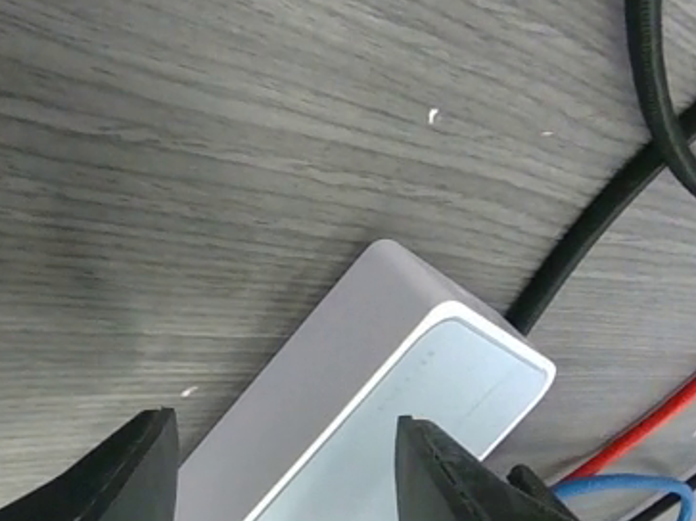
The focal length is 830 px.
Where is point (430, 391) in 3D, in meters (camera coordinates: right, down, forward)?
(0.017, 0.028, 0.175)

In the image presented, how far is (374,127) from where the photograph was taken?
153 millimetres

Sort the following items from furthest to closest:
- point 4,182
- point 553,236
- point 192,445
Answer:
1. point 553,236
2. point 192,445
3. point 4,182

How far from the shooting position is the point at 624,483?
0.365 m

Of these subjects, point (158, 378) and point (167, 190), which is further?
point (158, 378)

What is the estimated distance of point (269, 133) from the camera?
139 mm

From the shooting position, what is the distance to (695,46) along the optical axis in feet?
0.649

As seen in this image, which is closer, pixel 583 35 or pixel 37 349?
pixel 37 349

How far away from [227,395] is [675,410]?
23.8 centimetres

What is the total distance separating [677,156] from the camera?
203 millimetres

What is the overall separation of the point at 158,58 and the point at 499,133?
8.1 centimetres

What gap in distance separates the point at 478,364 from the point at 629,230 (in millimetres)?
80

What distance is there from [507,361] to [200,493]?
7.4 cm

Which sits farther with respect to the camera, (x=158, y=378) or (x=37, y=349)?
(x=158, y=378)

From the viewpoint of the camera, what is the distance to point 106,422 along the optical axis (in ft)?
0.518

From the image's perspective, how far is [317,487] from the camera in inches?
6.85

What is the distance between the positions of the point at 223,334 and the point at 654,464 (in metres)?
0.298

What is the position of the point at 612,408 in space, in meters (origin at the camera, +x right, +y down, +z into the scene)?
(0.099, 0.056, 0.314)

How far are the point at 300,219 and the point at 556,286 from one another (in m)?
0.089

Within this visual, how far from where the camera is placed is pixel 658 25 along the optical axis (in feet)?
0.571

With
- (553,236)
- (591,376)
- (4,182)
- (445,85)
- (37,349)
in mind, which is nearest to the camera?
(4,182)

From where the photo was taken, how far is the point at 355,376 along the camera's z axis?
163 millimetres

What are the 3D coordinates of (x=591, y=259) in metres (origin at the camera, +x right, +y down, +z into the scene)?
(0.066, 0.000, 0.232)
